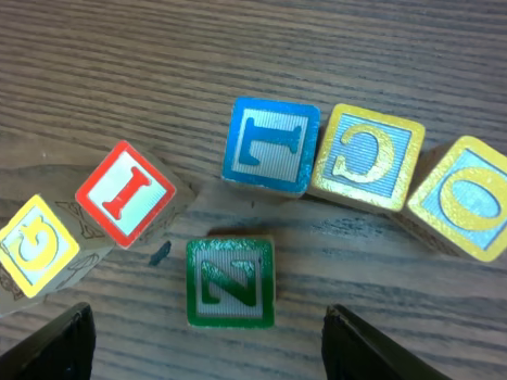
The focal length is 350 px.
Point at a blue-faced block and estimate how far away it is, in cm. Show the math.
Position in the image: (273, 130)
Edges: (263, 189), (278, 101)
Span in the image = √((278 - 263)² + (189 - 101)²) = 89 px
Actual span ≈ 3.0 cm
Depth = focal length × actual span / span in the image = 350 × 3.0 / 89 = 11.8 cm
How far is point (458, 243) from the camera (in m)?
0.105
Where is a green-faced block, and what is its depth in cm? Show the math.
Position in the image: (229, 278)
Edges: (230, 238), (230, 327)
Span in the image = 327 - 238 = 89 px
Actual span ≈ 2.9 cm
Depth = focal length × actual span / span in the image = 350 × 2.9 / 89 = 11.4 cm
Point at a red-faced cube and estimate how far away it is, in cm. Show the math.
Position in the image: (134, 194)
Edges: (100, 165), (166, 228)
Span in the image = √((166 - 100)² + (228 - 165)²) = 91 px
Actual span ≈ 3.5 cm
Depth = focal length × actual span / span in the image = 350 × 3.5 / 91 = 13.5 cm
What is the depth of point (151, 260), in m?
0.156
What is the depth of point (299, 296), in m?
0.142
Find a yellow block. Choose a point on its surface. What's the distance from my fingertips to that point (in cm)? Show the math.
Where the fingertips would meet: at (205, 323), depth ≈ 9.5 cm
Yellow block: at (372, 140), depth ≈ 11.2 cm
Ahead = object depth - fingertip depth = 11.2 - 9.5 = 1.7 cm
Right of the fingertips ≈ 5.3 cm
Down from the fingertips ≈ -5.2 cm
Distance = √(ahead² + right² + down²) = √(1.7² + 5.3² + (-5.2)²) = 7.6 cm
